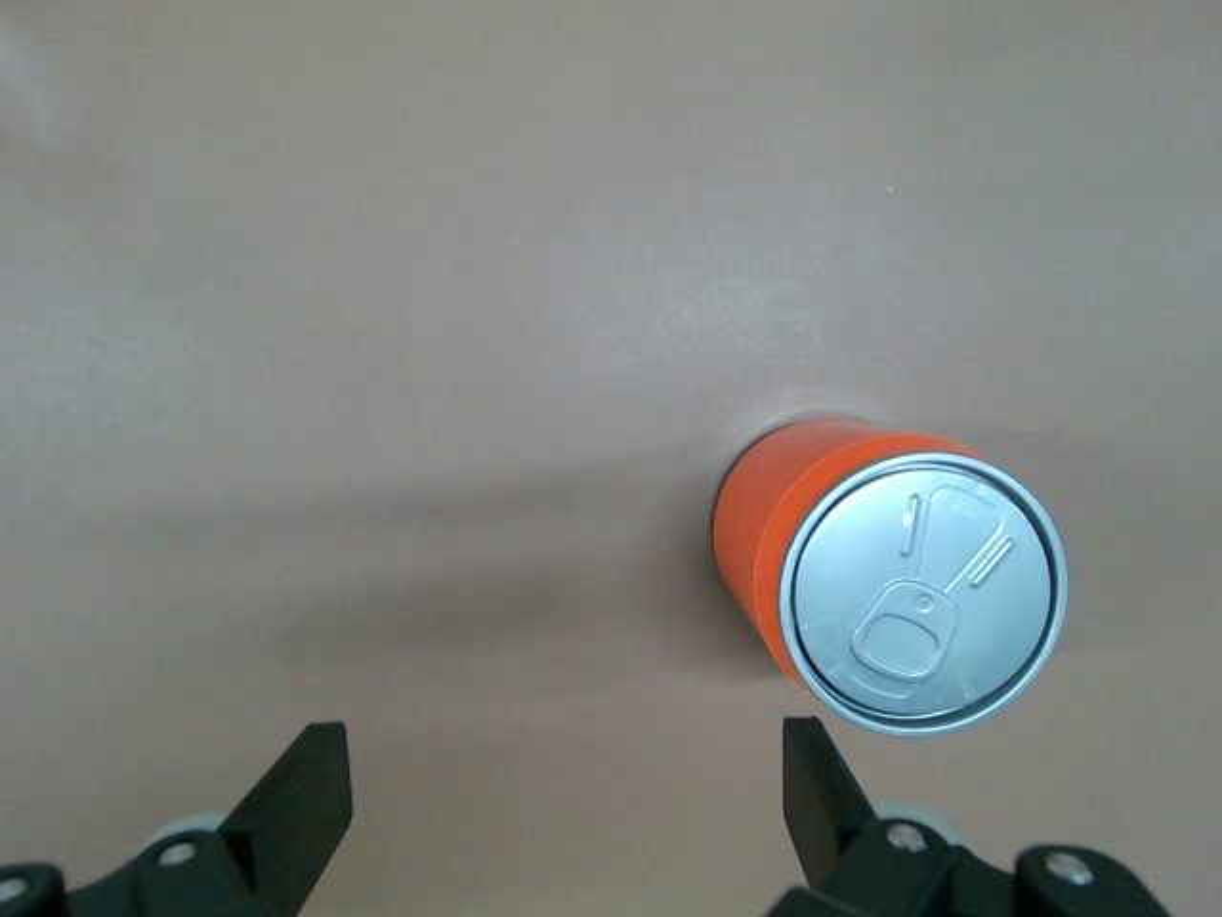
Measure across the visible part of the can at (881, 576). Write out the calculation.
Physical size ≈ 16.5 cm
Edge pixels: (808, 690), (966, 447)
Size in the image = √((966 - 808)² + (690 - 447)²) = 290 px
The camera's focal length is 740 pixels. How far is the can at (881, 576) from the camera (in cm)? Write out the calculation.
Distance = focal length · physical size / size in the image = 740 · 16.5 / 290 = 42.1 cm
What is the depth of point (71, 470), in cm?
60.6
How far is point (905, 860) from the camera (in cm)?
10.3
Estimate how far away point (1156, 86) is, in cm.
57.9
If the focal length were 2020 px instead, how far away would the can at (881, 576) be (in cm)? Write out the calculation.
Distance = focal length · physical size / size in the image = 2020 · 16.5 / 290 = 114.9 cm
